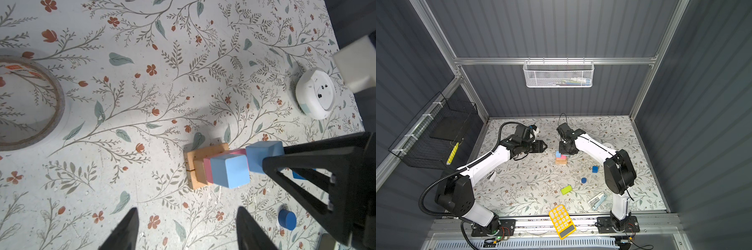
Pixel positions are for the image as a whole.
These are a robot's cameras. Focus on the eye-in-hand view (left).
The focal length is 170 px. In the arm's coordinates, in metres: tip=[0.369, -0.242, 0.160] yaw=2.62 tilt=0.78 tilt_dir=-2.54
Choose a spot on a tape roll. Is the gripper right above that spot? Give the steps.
Tape roll: at (3, 104)
Going straight down, the gripper lands at: (142, 186)
Gap right in the image ≈ -0.151 m
Gap up in the image ≈ 0.088 m
Image right, in the arm's axes = (cos(yaw), sin(yaw)) = (cos(2.62), sin(2.62)) = (-0.867, 0.498)
Image up, in the arm's axes = (-sin(yaw), cos(yaw)) = (-0.498, -0.867)
Move = gap right × image right + gap up × image up = -0.151 × (-0.867, 0.498) + 0.088 × (-0.498, -0.867) = (0.087, -0.151) m
Target = tip + move = (0.369, -0.242) + (0.087, -0.151) = (0.456, -0.393) m
Distance to move = √(0.087² + (-0.151)²) = 0.174 m
Lined up (within 0.02 m)? 0.174 ≥ 0.02, so no
